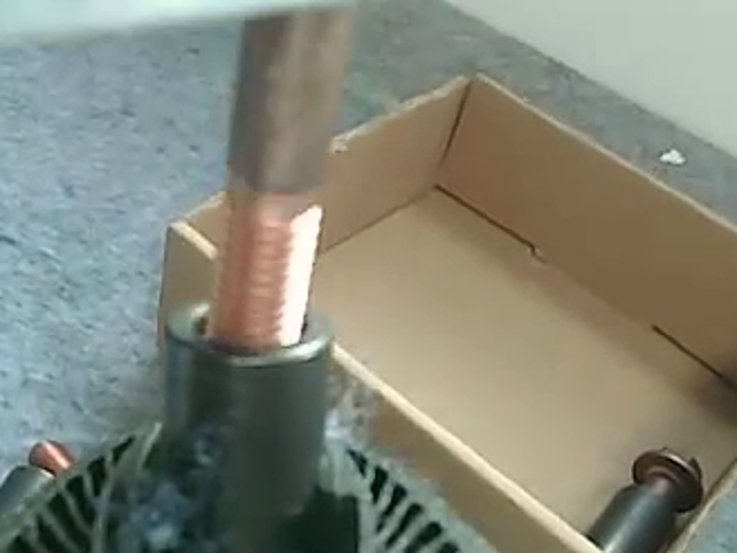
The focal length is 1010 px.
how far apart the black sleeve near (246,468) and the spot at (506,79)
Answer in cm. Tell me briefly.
I get 41.5 cm.
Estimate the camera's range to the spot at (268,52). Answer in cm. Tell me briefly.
8.9 cm or so.
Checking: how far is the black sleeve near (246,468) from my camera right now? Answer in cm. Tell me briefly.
10.3 cm, roughly.
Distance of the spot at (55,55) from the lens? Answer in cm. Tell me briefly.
The depth is 42.8 cm.
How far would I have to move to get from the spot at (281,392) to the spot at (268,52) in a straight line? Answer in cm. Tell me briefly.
Estimated: 3.4 cm.
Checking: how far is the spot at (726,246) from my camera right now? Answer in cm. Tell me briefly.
About 33.8 cm from the camera.
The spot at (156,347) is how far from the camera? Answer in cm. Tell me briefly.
31.5 cm from the camera.
